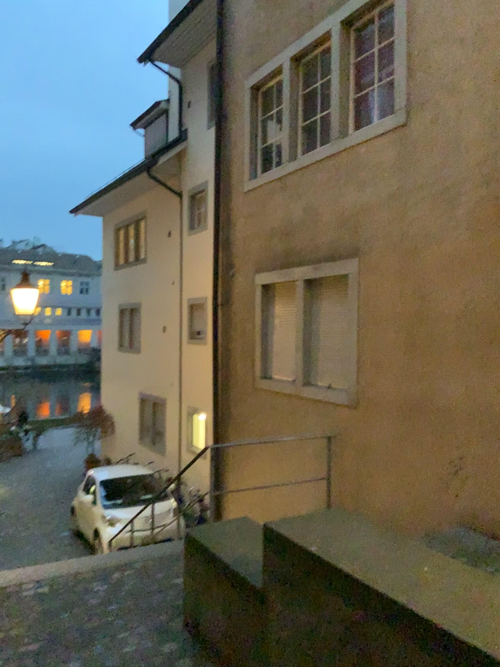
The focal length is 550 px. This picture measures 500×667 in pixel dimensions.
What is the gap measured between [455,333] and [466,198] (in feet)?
3.65

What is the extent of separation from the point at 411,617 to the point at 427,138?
13.3ft

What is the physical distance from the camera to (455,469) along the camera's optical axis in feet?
15.0

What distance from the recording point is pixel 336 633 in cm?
235

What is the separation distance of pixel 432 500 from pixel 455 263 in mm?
2051

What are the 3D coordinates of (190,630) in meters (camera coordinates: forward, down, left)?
(3.57, 1.96, 0.38)

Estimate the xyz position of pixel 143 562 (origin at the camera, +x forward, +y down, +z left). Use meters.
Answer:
(4.70, 2.01, 0.90)

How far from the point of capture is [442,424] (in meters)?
4.72

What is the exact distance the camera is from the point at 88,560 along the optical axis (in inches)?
189

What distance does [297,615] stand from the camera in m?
2.60

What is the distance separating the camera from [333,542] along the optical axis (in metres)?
2.55

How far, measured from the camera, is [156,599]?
4020mm

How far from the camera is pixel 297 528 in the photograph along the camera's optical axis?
2740mm

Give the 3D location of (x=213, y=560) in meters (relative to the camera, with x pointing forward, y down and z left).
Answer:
(3.40, 1.44, 0.22)

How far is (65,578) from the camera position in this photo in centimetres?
438
